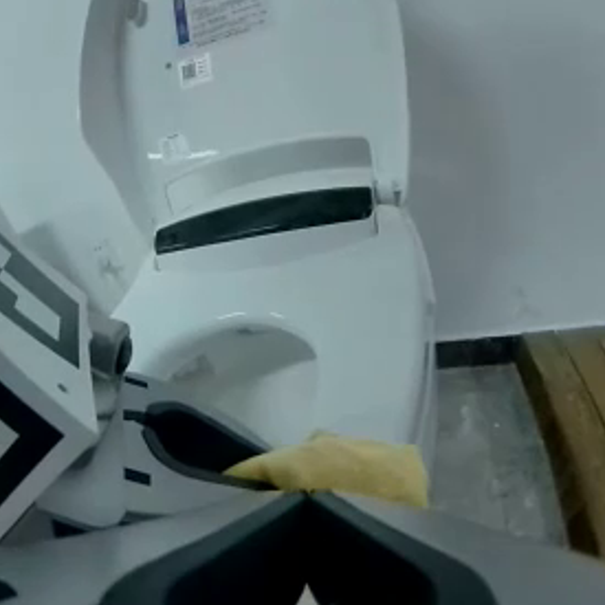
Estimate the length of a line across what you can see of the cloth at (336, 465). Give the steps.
Physical size: about 8.7 cm
Edges: (258, 455), (426, 477)
Size in pixels = sqrt((426 - 258)^2 + (477 - 455)^2) = 169 px
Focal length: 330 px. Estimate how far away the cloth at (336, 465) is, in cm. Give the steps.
Distance from the camera = focal length * physical size / size in pixels = 330 * 8.7 / 169 = 17.0 cm
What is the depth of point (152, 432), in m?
0.138
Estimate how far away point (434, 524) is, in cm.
7.9
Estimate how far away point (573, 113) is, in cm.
40.3
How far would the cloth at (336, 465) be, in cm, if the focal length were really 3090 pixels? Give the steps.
Distance from the camera = focal length * physical size / size in pixels = 3090 * 8.7 / 169 = 159.1 cm
